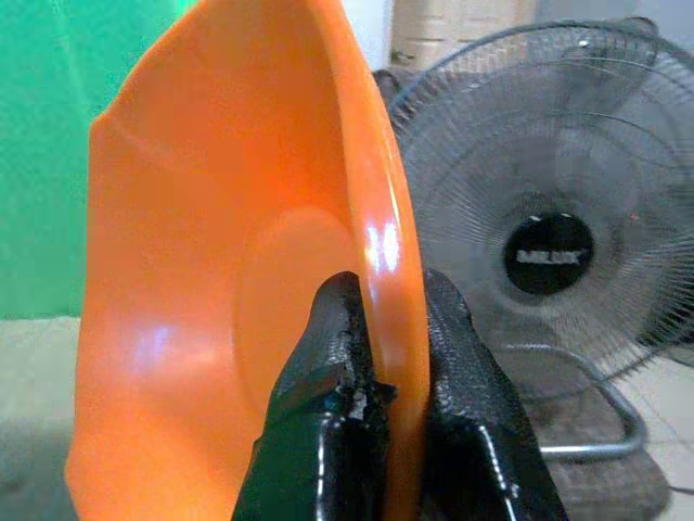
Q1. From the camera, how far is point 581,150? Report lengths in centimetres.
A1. Approx. 40.3 centimetres.

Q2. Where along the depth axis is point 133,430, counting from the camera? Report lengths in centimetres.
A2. Approx. 18.8 centimetres.

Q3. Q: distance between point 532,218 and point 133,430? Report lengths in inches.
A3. Approx. 14.9 inches.

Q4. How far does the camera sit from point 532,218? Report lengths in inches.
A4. Approx. 16.7 inches.

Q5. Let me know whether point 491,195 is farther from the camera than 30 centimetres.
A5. Yep.

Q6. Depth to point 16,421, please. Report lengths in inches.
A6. Approx. 11.3 inches.

